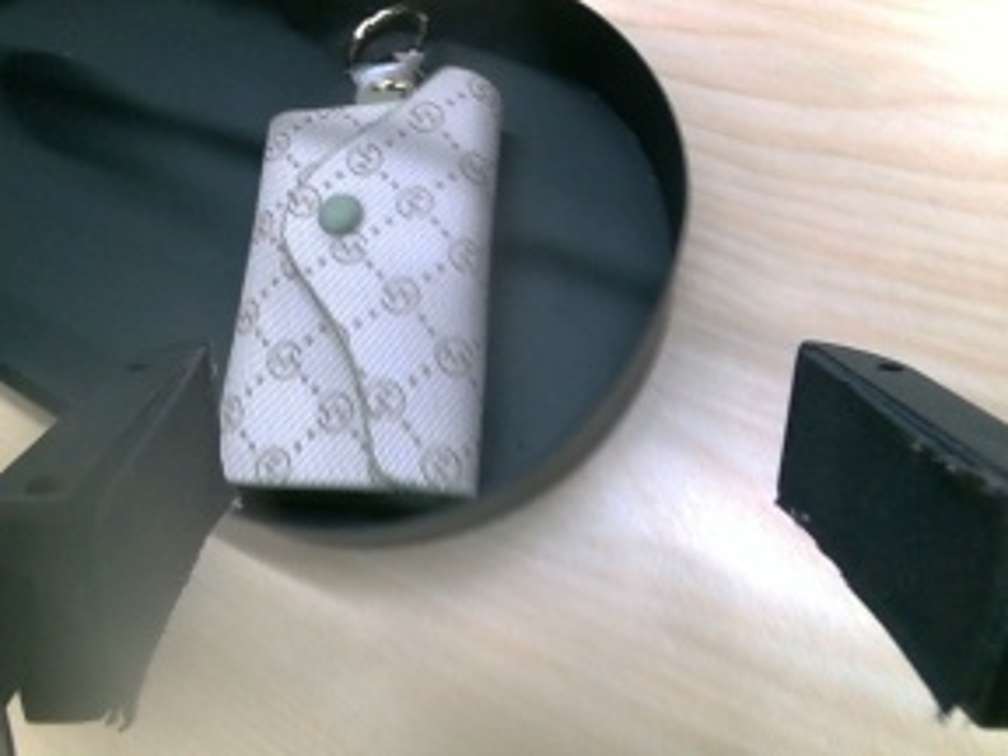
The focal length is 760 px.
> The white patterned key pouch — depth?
About 168 millimetres.
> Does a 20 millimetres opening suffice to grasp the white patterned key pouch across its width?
Nope.
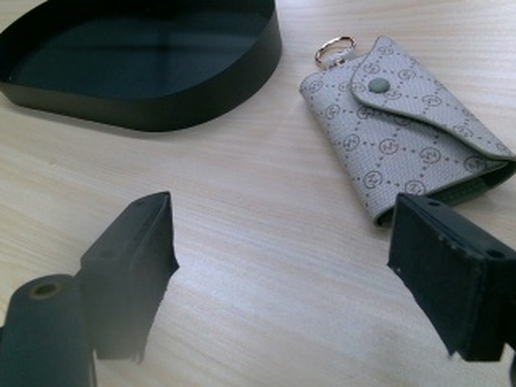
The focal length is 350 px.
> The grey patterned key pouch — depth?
About 159 millimetres.
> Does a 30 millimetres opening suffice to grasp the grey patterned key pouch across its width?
Nope.
